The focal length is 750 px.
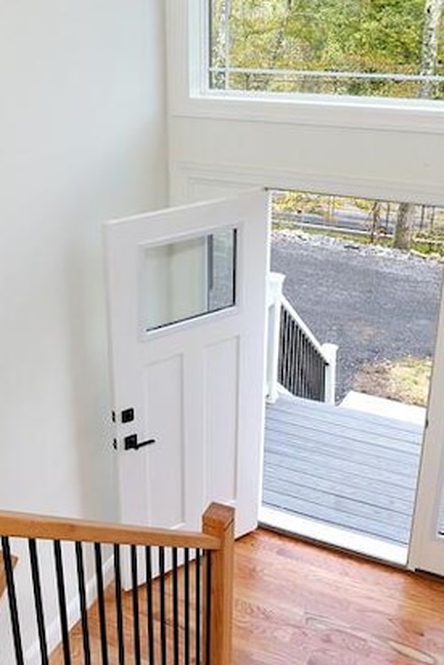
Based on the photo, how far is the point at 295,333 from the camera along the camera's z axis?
6.46m

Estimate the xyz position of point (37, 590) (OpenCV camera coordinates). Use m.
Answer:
(-0.46, 0.63, 1.85)

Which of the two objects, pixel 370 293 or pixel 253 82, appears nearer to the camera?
pixel 253 82

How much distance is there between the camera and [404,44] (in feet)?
10.8

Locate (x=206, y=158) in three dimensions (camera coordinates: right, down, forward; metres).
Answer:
(-0.08, -0.89, 3.72)

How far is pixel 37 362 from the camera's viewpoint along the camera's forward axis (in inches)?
119

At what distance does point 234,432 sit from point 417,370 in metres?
2.82

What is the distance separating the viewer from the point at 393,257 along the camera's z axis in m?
5.22

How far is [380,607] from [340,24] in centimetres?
288

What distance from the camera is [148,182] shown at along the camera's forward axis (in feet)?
12.0

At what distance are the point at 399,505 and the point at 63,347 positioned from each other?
2.74m

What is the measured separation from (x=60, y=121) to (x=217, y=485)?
7.24 feet

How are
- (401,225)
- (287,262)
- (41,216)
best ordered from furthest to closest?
(287,262) → (401,225) → (41,216)

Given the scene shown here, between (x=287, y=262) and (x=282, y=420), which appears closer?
(x=282, y=420)

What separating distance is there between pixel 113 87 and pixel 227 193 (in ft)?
2.77

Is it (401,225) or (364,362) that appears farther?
(364,362)

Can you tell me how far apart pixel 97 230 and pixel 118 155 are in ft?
1.21

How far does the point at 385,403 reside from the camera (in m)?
6.21

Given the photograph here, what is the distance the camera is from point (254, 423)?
4.21m

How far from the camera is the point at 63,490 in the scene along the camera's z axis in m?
3.39

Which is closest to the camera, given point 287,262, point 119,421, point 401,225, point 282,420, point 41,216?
point 41,216

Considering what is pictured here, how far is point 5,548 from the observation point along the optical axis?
1278 millimetres

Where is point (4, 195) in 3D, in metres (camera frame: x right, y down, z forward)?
(-0.80, -0.51, 2.64)
